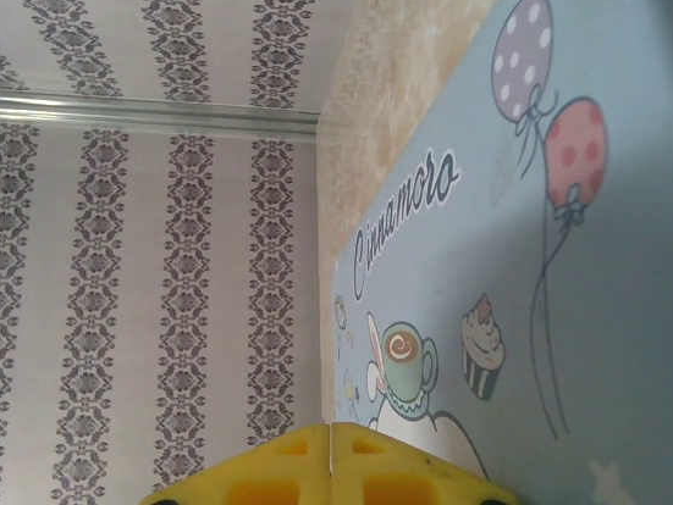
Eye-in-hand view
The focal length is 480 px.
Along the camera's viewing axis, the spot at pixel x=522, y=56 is 2.8 inches out.
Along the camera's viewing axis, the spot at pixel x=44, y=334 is 27.1 inches out.
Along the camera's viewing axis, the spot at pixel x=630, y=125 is 2.1 inches out.
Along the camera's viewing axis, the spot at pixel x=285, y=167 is 32.3 inches out.
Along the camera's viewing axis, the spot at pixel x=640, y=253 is 2.0 inches out.
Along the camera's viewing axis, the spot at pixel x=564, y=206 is 2.4 inches out.
